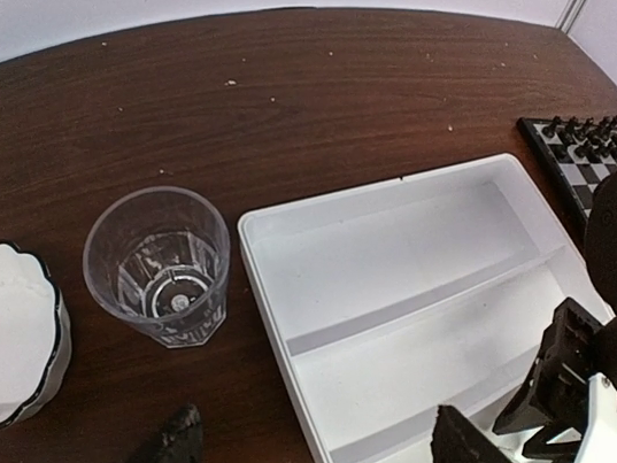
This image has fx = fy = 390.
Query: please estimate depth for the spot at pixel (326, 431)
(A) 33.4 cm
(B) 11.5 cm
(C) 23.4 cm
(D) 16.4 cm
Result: C
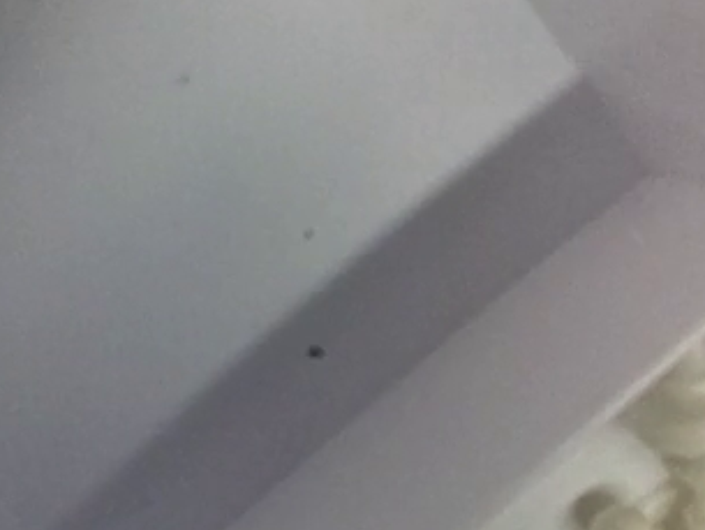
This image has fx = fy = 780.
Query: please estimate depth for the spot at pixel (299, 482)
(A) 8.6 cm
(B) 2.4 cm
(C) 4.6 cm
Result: A
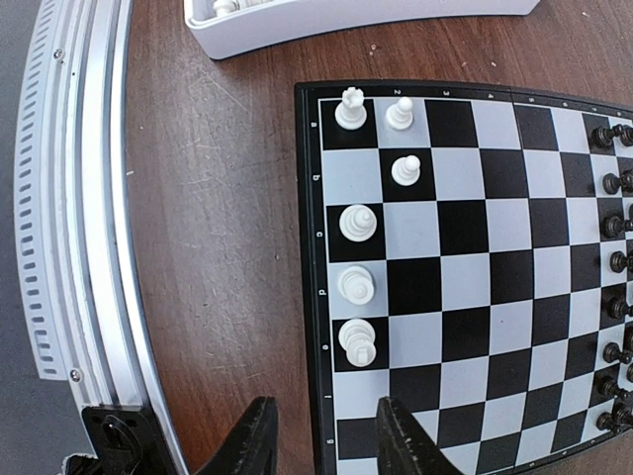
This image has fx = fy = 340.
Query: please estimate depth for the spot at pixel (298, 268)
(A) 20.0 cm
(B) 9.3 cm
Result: A
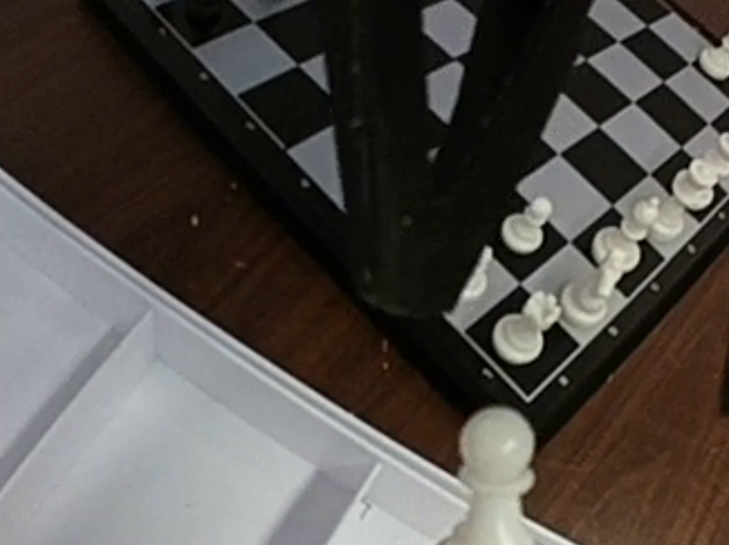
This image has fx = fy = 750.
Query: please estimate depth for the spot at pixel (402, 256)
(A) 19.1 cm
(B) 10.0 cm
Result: B
